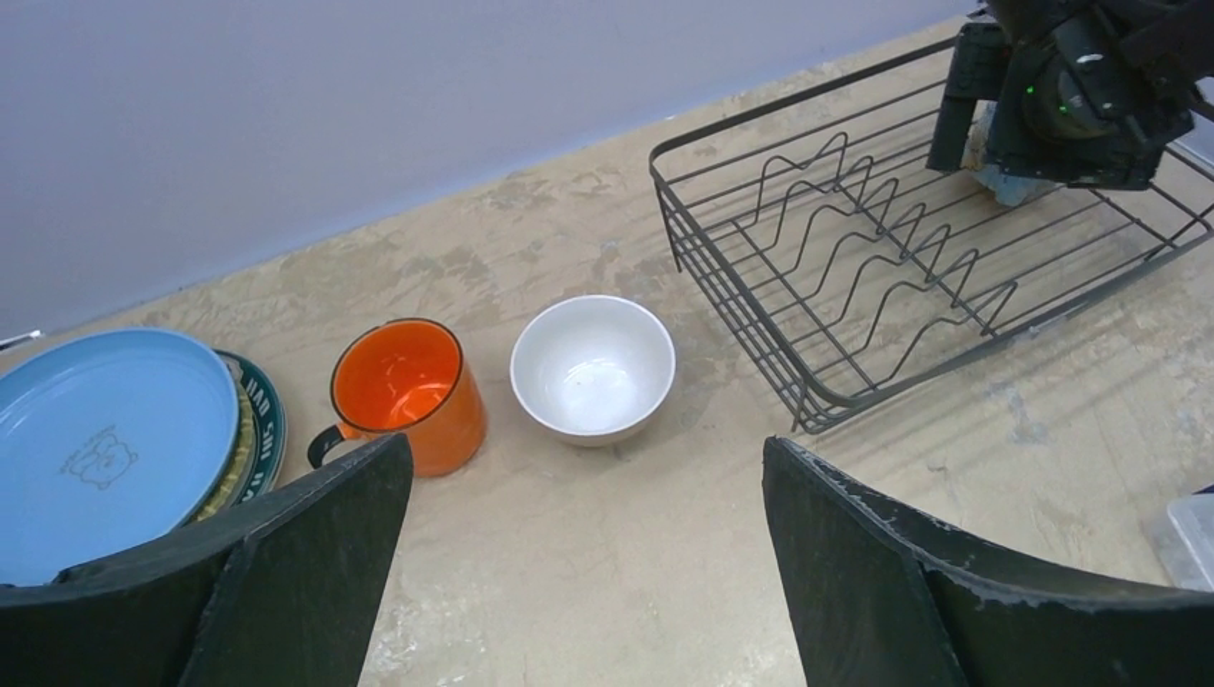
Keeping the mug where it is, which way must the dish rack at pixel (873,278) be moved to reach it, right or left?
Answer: left
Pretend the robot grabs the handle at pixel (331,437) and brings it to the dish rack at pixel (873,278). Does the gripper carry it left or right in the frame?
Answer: right
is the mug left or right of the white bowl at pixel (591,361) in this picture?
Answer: left
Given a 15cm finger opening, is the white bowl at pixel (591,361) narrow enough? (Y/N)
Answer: Y
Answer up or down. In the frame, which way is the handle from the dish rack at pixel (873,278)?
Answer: down
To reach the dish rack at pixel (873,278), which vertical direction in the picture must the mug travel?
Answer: up
